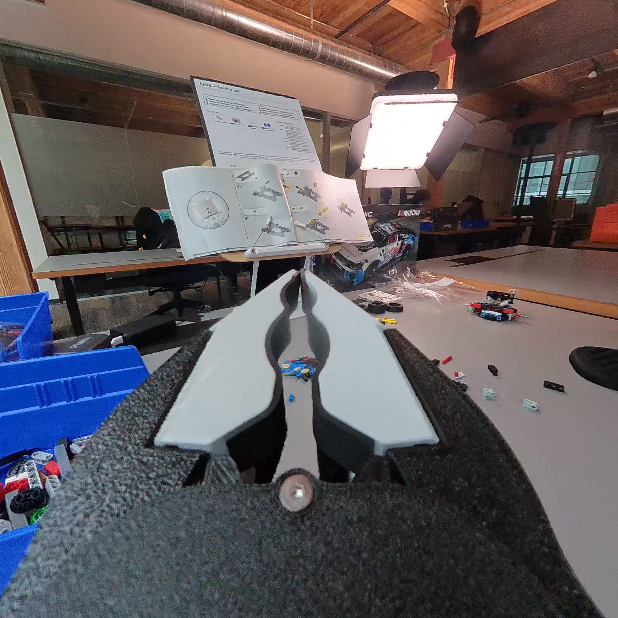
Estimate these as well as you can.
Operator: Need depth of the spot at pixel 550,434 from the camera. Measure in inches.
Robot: Around 13.3 in.
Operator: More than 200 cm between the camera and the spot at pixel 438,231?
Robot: yes
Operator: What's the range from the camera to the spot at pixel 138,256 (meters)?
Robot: The depth is 1.828 m.
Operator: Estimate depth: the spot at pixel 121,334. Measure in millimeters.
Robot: About 563 mm from the camera.
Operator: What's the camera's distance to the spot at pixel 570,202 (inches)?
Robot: Estimated at 166.6 in.
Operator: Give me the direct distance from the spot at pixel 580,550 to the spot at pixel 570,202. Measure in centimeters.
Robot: I get 563.2 cm.
